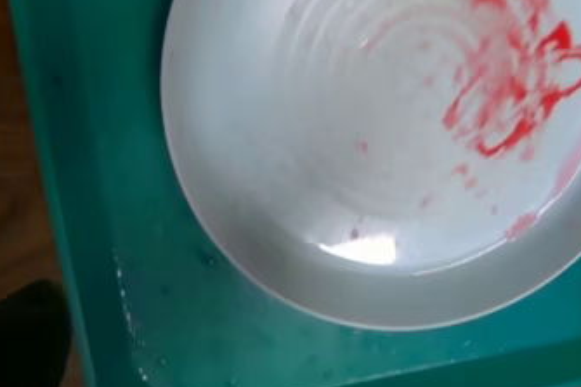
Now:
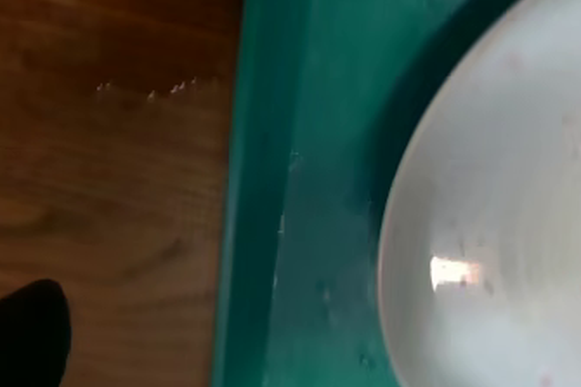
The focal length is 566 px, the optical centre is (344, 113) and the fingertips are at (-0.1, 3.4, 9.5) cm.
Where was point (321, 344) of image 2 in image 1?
[162, 254]
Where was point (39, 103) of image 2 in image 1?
out of view
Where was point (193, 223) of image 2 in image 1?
[24, 178]
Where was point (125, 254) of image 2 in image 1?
out of view
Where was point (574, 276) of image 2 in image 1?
[344, 142]
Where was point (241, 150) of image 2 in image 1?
[38, 94]
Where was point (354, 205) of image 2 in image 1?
[152, 127]
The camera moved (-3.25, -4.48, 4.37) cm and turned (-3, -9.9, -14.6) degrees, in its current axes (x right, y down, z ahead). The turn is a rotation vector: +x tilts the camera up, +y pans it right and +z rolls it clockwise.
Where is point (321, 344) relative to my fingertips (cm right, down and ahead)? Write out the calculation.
Match in image 1: (162, 254)
Lens distortion: small
With the camera's turn undone = (162, 254) rotated by (3, 9.9, 14.6) degrees = (241, 182)
Shift in y = 182 - 344 = -162 px
Pixels from centre = 182 - 113 = 69 px
Depth = (focal length * move down - pixels from centre * move ahead) / shift = (566 * (-4.48) - 69 * 4.37) / (-162) = (-2535.68 - 301.53) / (-162) = -2837.21 / (-162) = 17.5 cm
Right of the camera = (x - centre x) * depth / focal length = (321 - 344) * 17.5 / 566 = -0.7 cm
Down from the camera = (y - centre y) * depth / focal length = (344 - 113) * 17.5 / 566 = 7.1 cm
Offset = (right, down, depth) - fingertips = (-0.7, 7.1, 17.5) - (-0.1, 3.4, 9.5) = (-0.6, 3.7, 8.0) cm
Between the fingers? no
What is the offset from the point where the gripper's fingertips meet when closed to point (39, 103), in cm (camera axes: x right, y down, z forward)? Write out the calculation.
Match in image 1: out of view, so can't triangulate
Estimated depth: about 15.7 cm
Right of the camera = (x - centre x) * depth / focal length = (39 - 344) * 15.7 / 566 = -8.5 cm
Down from the camera = (y - centre y) * depth / focal length = (103 - 113) * 15.7 / 566 = -0.3 cm
Offset = (right, down, depth) - fingertips = (-8.5, -0.3, 15.7) - (-0.1, 3.4, 9.5) = (-8.4, -3.7, 6.2) cm
Between the fingers? no
